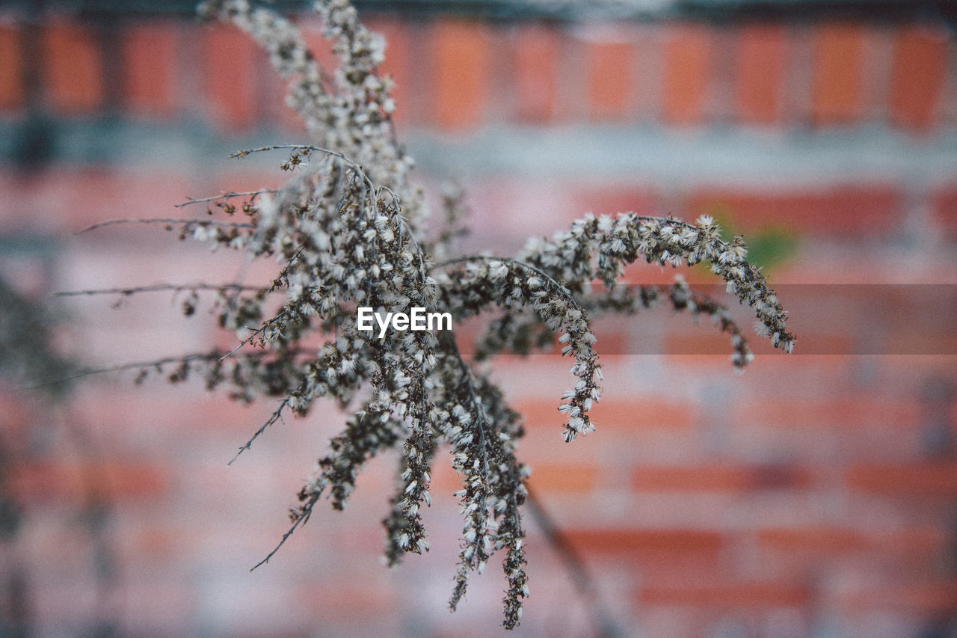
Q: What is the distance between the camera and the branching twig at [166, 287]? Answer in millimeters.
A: 327 millimeters
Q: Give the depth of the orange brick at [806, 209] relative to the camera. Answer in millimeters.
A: 624 millimeters
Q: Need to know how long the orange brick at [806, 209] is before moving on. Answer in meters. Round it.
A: 0.20 meters
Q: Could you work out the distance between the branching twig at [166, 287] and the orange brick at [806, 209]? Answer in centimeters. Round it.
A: 55 centimeters
